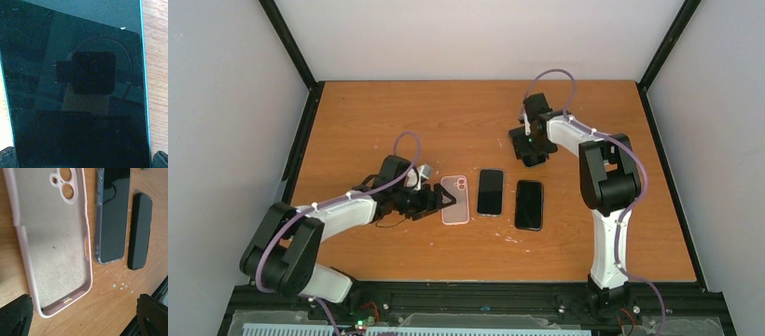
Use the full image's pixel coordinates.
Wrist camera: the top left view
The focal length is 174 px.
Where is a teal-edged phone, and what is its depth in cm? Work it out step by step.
Position in the image: (79, 102)
Opposite edges: (6, 101), (147, 93)
Apparent span = √((147 − 6)² + (101 − 93)²) = 141 px
Actual span ≈ 7.4 cm
Depth = focal length × actual span ÷ apparent span = 174 × 7.4 ÷ 141 = 9.1 cm
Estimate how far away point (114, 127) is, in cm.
9.3
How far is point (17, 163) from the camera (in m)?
0.096
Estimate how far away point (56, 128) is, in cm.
9.3
